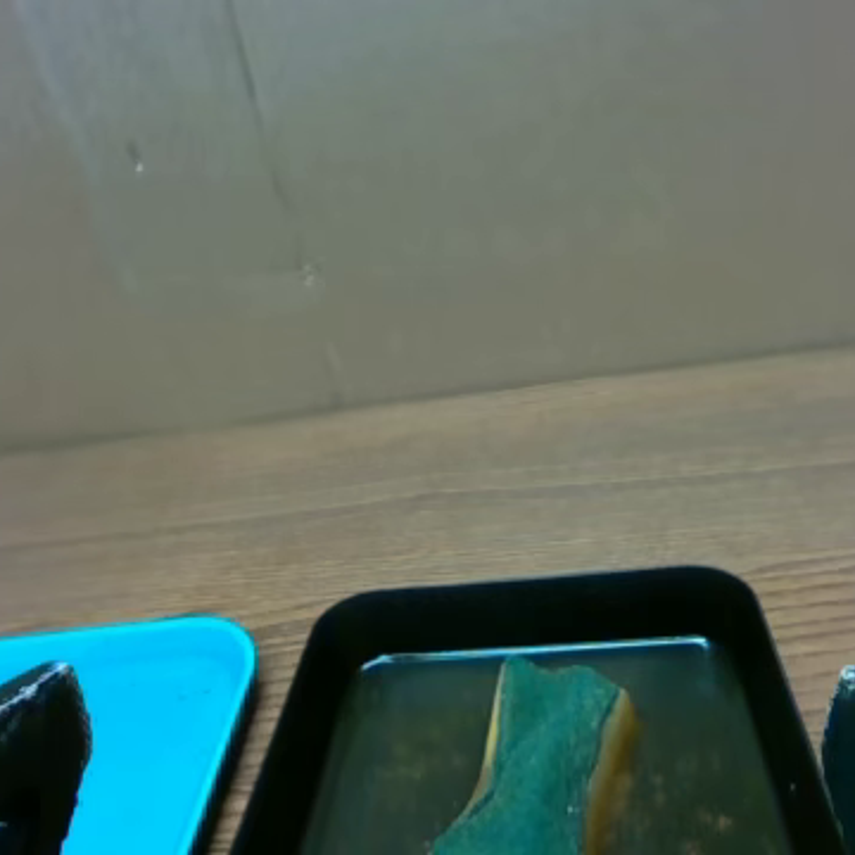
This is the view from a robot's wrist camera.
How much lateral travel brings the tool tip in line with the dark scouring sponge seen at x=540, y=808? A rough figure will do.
Close to 3 centimeters to the right.

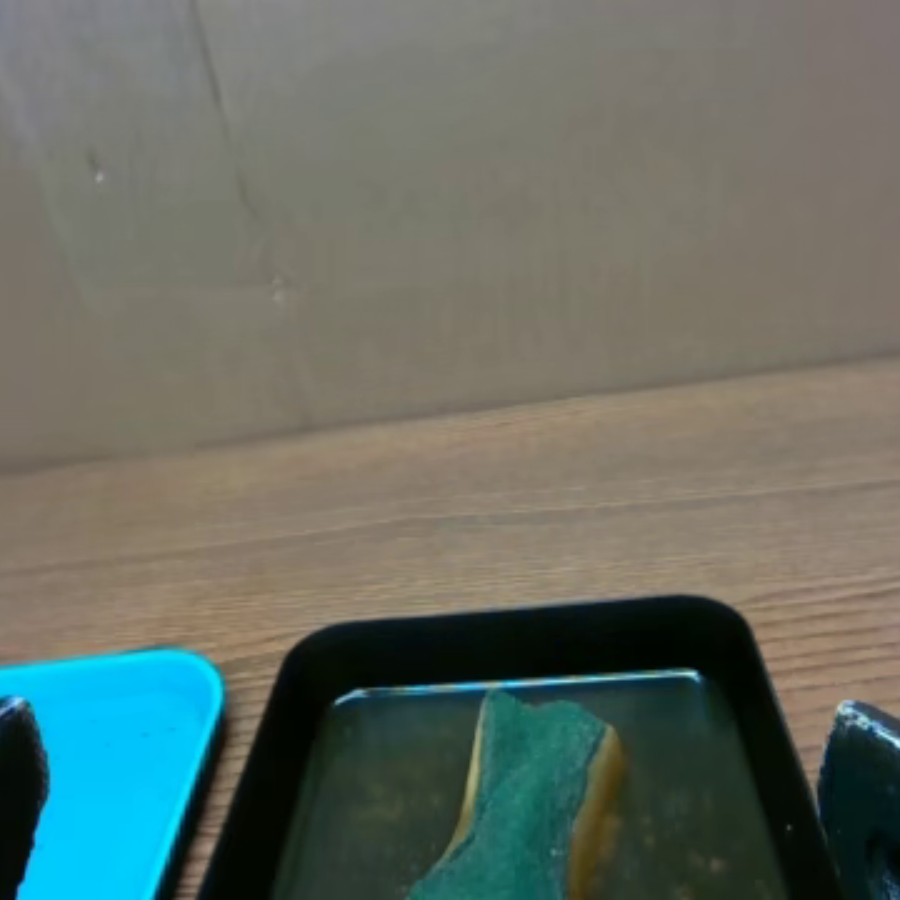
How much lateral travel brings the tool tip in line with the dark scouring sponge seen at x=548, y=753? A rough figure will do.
Close to 4 centimeters to the right.

